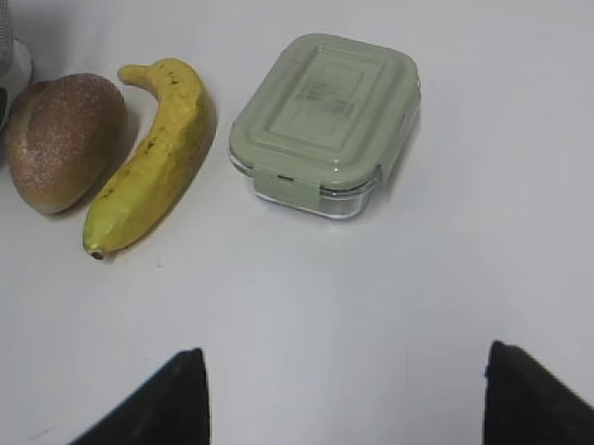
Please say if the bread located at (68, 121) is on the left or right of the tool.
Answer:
Left.
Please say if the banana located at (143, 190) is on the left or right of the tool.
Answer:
Left.
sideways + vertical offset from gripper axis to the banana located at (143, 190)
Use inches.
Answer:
You'd move 5.0 in left and 2.0 in down.
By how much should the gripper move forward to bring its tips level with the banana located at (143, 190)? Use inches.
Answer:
Something like 11.6 in.
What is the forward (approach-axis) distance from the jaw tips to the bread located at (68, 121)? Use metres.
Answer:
The bread located at (68, 121): 0.313 m.
